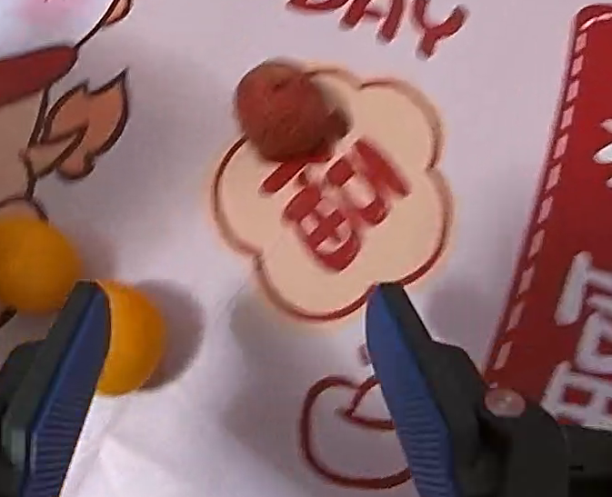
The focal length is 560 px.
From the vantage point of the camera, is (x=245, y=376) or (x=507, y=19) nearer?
(x=245, y=376)

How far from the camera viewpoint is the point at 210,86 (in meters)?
0.20

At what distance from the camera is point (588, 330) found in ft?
0.56

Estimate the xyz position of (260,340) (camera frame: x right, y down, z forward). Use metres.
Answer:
(-0.014, 0.029, 0.174)

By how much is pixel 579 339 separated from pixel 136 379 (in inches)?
5.60

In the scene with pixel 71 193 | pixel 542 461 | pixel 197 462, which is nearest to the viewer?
pixel 542 461

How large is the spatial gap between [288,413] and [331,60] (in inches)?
5.02

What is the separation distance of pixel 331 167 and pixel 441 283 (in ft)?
0.18

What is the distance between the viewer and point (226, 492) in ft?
0.53

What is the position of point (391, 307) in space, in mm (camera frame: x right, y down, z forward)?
(17, 12, 112)

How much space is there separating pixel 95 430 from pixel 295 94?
0.13 meters

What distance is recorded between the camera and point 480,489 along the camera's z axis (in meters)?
0.07

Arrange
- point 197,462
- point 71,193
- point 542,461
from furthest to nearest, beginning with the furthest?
point 71,193, point 197,462, point 542,461

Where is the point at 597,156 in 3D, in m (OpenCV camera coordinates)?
(0.112, -0.030, 0.189)

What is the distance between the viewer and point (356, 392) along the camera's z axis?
16.9 cm

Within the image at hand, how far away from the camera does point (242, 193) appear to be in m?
0.19

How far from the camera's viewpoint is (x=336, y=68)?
7.89 inches

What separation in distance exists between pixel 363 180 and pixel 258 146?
0.123 ft

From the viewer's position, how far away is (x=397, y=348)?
10.4cm

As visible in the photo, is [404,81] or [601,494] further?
[404,81]

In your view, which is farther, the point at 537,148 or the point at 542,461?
the point at 537,148

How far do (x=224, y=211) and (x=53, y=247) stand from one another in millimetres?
58

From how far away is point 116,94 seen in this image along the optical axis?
198 mm
